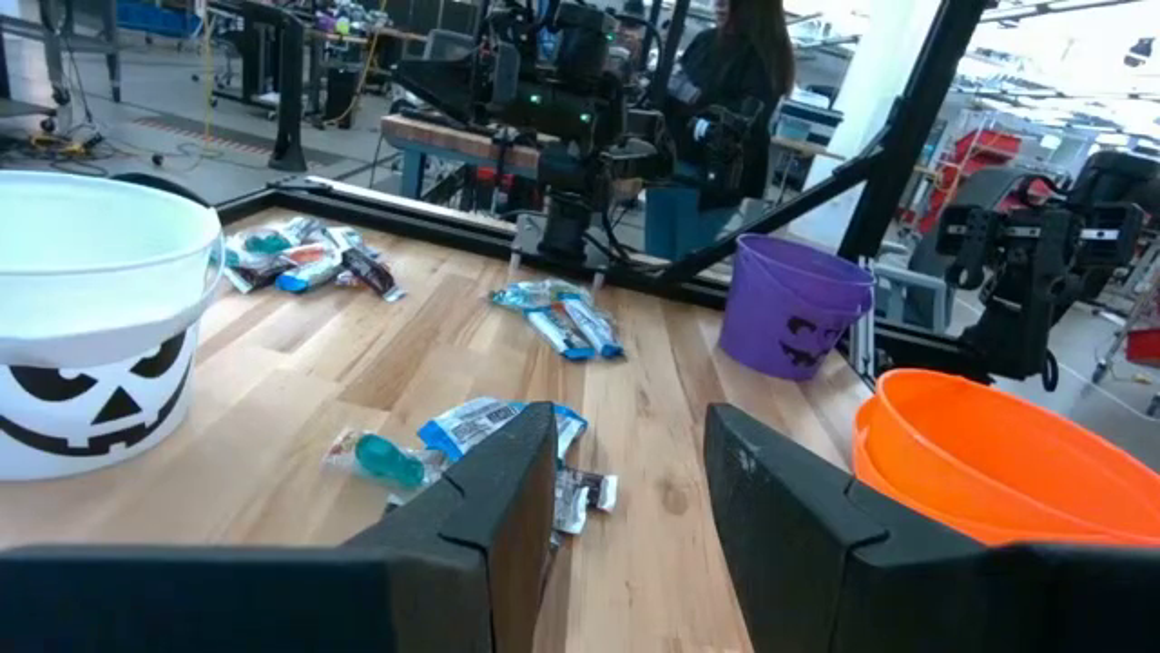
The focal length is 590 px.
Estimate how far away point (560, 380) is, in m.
0.50
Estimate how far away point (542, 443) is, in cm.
8.6
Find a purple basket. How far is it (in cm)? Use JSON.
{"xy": [800, 291], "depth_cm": 57.6}
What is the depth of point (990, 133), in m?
4.42
